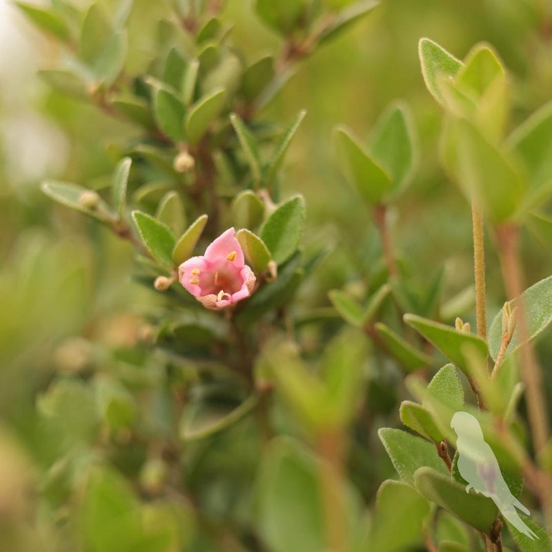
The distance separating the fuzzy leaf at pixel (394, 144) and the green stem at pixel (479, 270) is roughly 6 cm.
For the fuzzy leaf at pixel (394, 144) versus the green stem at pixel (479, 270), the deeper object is the fuzzy leaf.
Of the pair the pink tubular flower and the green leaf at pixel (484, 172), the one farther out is the pink tubular flower.
